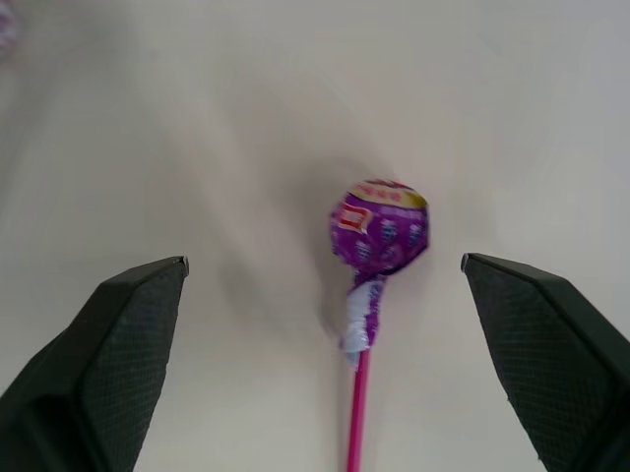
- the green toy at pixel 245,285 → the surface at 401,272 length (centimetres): Can't see any green toy
